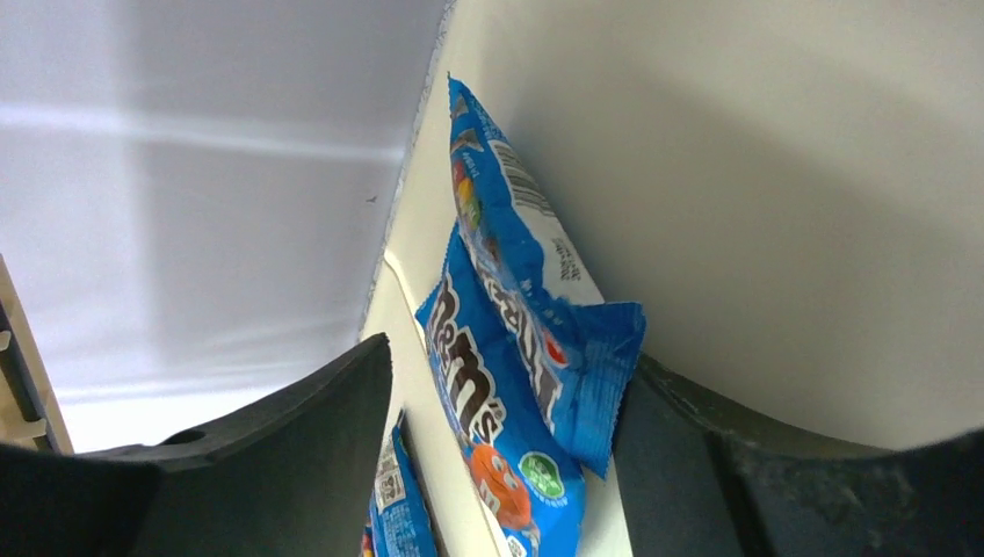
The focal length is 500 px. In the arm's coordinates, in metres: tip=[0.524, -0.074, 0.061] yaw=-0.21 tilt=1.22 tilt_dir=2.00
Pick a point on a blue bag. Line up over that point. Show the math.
Blue bag: at (579, 333)
Spot straight below the gripper: (518, 343)
Offset right in the image ≈ 0.029 m
Offset up in the image ≈ 0.005 m
Image right, in the arm's axes = (cos(yaw), sin(yaw)) = (cos(-0.21), sin(-0.21)) = (0.978, -0.208)
Image up, in the arm's axes = (-sin(yaw), cos(yaw)) = (0.208, 0.978)
Move = offset right * image right + offset up * image up = 0.029 * (0.978, -0.208) + 0.005 * (0.208, 0.978) = (0.029, -0.001) m
Goal = tip + move = (0.524, -0.074) + (0.029, -0.001) = (0.553, -0.075) m
Distance to move = sqrt(0.029^2 + (-0.001)^2) = 0.029 m
Lined up to begin with (within 0.02 m)? 0.029 >= 0.02, so no
